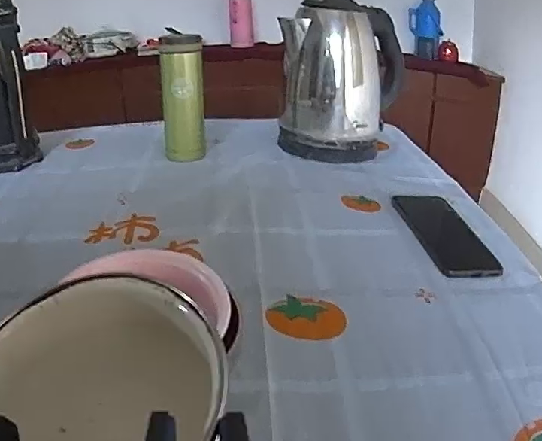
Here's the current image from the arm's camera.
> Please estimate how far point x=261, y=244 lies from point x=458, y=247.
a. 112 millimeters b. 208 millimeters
b.
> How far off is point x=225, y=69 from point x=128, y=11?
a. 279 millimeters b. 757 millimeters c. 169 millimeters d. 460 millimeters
b.
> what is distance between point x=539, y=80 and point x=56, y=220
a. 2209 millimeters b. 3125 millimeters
a.
